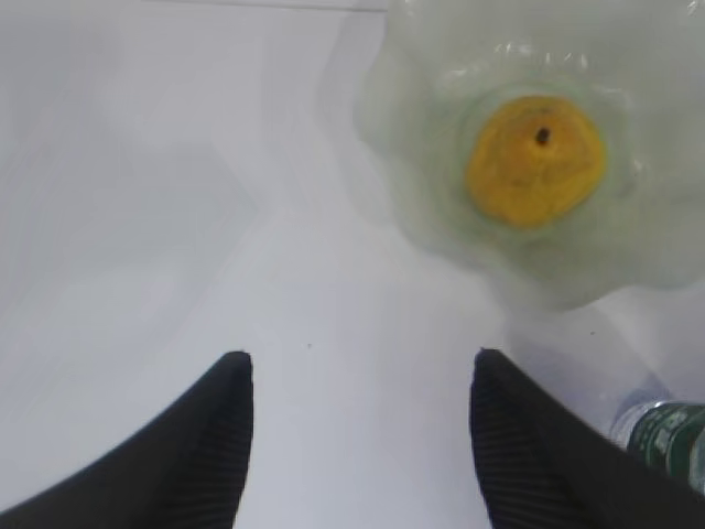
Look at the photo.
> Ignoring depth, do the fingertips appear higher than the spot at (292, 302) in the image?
No.
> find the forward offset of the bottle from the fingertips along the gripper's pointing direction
For the fingertips to be even with the bottle, the arm must advance 103mm.
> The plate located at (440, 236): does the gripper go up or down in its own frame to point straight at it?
For pointing at the plate located at (440, 236), the required vertical shift in the end effector's frame is down.
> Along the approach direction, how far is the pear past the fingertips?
For the fingertips to be even with the pear, the arm must advance 154mm.
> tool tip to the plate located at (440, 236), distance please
The distance separating the plate from the fingertips is 219mm.
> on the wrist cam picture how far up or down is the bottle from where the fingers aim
Measured in the wrist cam image, the bottle's vertical distance from the end effector's aim line is 94mm down.
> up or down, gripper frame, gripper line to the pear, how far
In the gripper's frame, the pear sits relative to its pointing line, up or down, at 22mm up.
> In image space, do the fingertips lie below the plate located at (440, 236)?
Yes.
